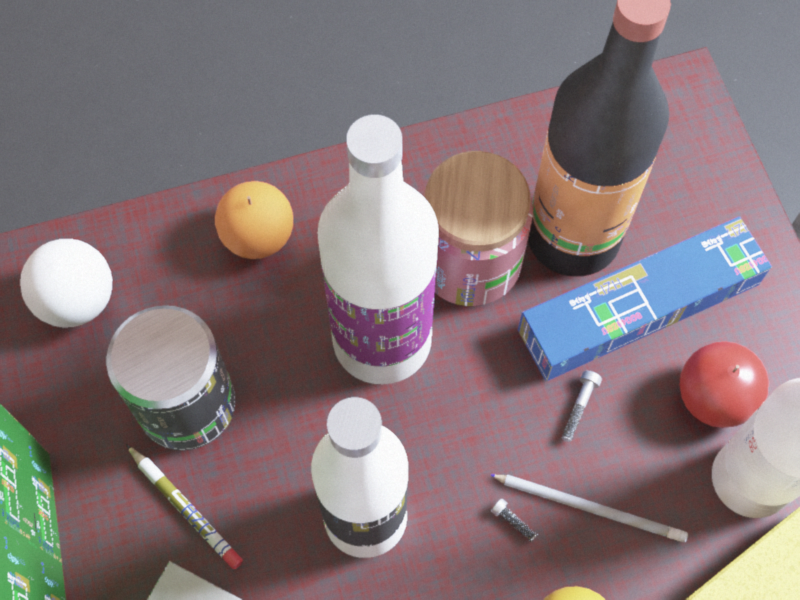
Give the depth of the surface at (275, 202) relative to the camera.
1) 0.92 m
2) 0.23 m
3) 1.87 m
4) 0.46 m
1)
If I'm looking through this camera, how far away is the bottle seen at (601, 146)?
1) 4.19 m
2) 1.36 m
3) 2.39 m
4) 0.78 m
4)
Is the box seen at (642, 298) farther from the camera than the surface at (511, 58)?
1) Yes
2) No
2)
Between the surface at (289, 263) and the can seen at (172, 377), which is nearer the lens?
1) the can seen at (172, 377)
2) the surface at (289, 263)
1)
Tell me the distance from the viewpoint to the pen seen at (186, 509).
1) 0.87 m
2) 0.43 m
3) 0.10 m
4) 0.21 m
1)
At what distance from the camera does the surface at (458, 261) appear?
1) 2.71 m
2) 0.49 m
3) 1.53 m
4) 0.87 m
4)
